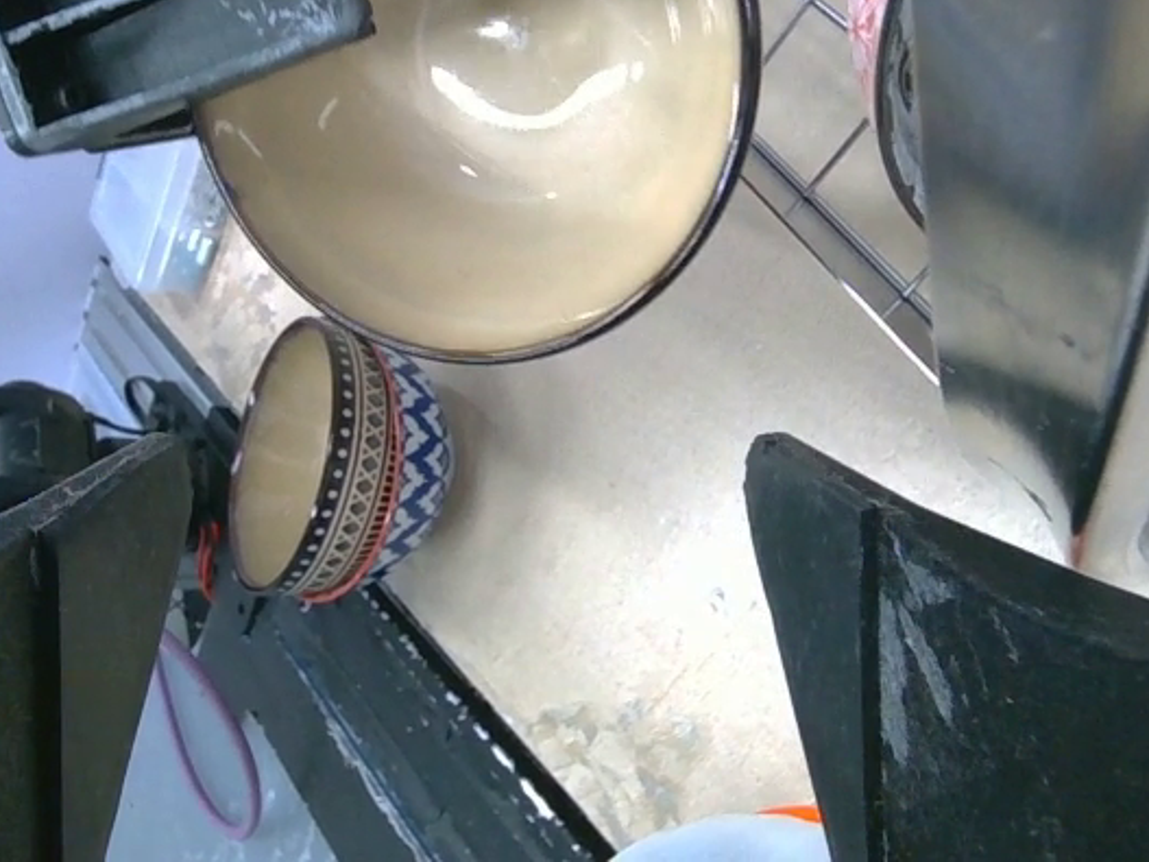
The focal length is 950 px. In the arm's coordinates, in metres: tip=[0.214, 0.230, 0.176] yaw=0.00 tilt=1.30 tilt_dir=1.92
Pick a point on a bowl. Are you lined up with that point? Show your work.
Bowl: pixel (476, 169)
Spot straight below the gripper: (956, 499)
Error right in the image ≈ -0.052 m
Error up in the image ≈ 0.078 m
Image right, in the arm's axes = (cos(yaw), sin(yaw)) = (cos(0.00), sin(0.00)) = (1.000, 0.000)
Image up, in the arm's axes = (-sin(yaw), cos(yaw)) = (0.000, 1.000)
Move = error right × image right + error up × image up = -0.052 × (1.000, 0.000) + 0.078 × (0.000, 1.000) = (-0.052, 0.078) m
Target = tip + move = (0.214, 0.230) + (-0.052, 0.078) = (0.162, 0.308) m
Length of the move = √((-0.052)² + 0.078²) = 0.094 m
Lined up (within 0.02 m)? 0.094 ≥ 0.02, so no
